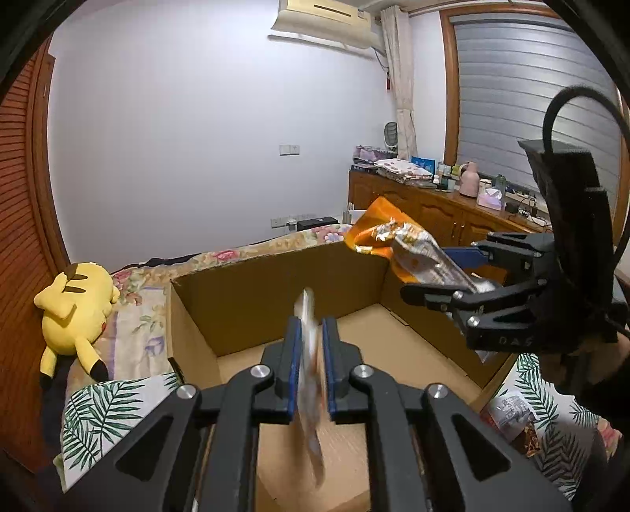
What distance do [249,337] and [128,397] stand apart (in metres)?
0.19

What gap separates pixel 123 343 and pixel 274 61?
78.37 inches

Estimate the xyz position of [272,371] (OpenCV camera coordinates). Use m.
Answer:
(-0.014, 0.038, 0.076)

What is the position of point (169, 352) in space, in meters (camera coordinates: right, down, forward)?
(-0.098, 0.062, 0.136)

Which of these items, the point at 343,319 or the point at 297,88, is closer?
the point at 343,319

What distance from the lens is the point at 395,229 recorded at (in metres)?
0.18

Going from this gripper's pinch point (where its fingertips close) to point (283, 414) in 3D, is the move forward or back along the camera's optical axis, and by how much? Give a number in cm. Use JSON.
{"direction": "back", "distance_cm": 6.8}

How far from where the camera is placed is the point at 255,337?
29.2 cm

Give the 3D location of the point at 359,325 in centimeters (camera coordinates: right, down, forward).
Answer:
(6.7, 9.4, 34.1)

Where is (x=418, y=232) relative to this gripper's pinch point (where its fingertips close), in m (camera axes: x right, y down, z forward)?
(0.083, -0.057, 0.047)

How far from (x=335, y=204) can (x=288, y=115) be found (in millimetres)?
935

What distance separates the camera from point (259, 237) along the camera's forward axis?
2020 mm

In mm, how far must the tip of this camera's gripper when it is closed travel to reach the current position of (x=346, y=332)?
213

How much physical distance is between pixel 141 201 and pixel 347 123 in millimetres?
1817

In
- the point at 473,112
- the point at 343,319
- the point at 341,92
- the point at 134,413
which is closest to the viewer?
the point at 134,413

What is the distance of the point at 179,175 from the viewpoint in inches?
57.68

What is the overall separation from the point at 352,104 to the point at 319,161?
2.134 ft

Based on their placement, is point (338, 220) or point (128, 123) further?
point (338, 220)

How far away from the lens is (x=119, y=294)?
2.347 ft

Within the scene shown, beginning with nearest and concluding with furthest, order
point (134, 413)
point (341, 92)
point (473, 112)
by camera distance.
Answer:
point (134, 413), point (473, 112), point (341, 92)

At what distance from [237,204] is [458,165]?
5.870 feet

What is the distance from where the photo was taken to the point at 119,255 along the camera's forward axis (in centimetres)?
143.8

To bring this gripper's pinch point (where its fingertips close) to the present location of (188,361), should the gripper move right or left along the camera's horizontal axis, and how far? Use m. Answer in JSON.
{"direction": "left", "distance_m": 0.098}

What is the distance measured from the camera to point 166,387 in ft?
0.74

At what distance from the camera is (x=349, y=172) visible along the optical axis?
83.88 inches

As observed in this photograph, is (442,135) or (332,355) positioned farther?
(442,135)

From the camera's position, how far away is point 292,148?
1.80 meters
